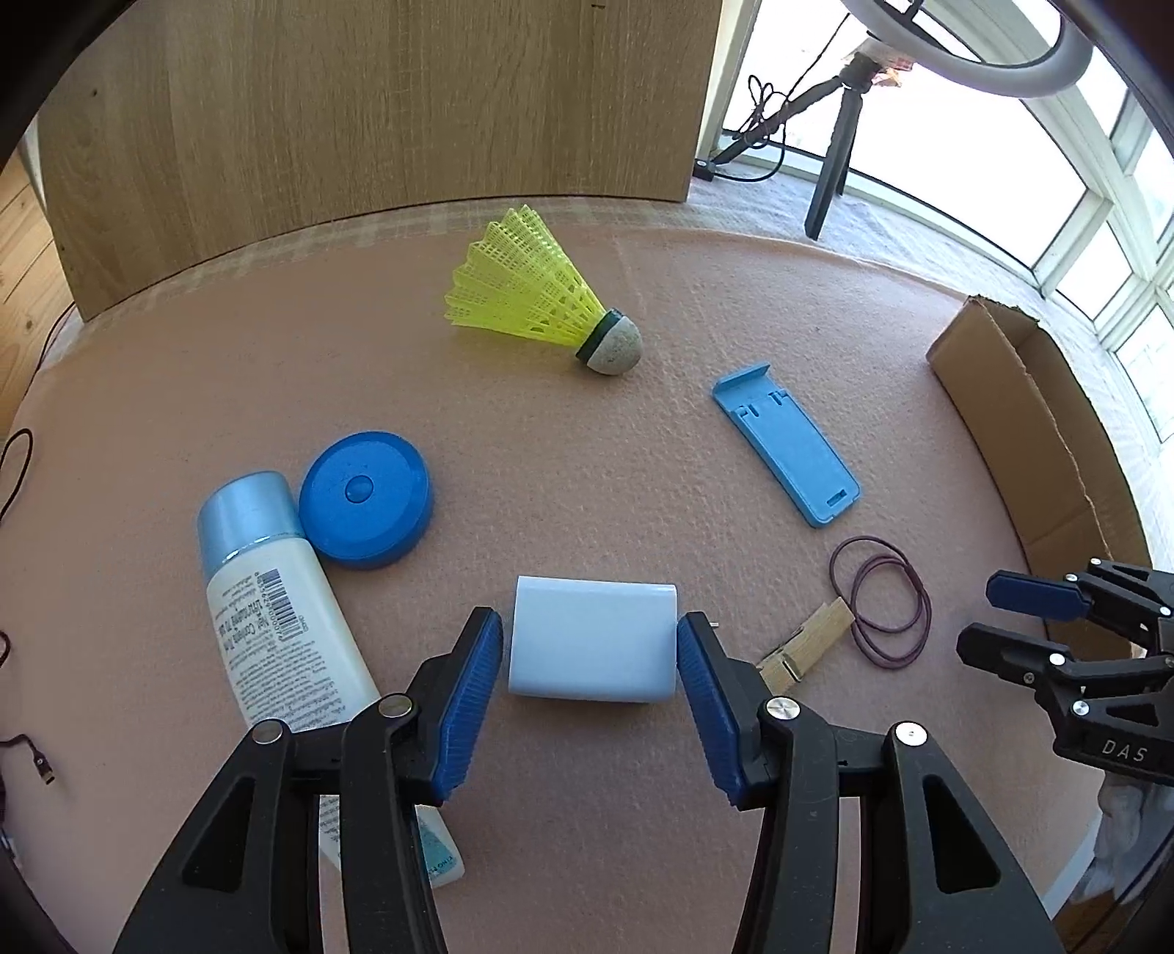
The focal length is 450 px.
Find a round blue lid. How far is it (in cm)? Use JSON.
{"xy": [365, 500], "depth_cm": 13.9}
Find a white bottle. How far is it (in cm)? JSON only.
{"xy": [287, 632], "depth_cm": 10.3}
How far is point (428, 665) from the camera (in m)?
0.091
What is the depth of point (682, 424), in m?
0.185
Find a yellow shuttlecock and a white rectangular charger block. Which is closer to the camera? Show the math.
Yellow shuttlecock: pixel (540, 294), depth ≈ 16.3 cm
White rectangular charger block: pixel (593, 641), depth ≈ 11.9 cm
Compare the depths: 11.9 < 16.3
Closer to the camera: white rectangular charger block
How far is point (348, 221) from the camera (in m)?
0.238
